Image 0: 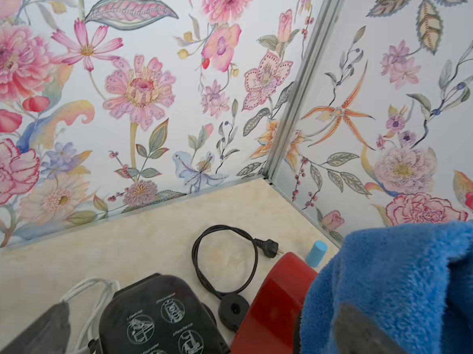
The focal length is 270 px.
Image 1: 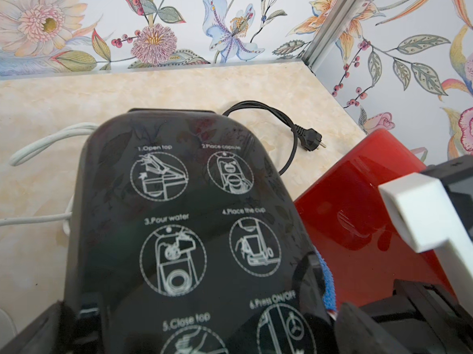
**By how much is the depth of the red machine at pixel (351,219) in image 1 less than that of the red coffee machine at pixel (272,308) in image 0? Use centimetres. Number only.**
11.0

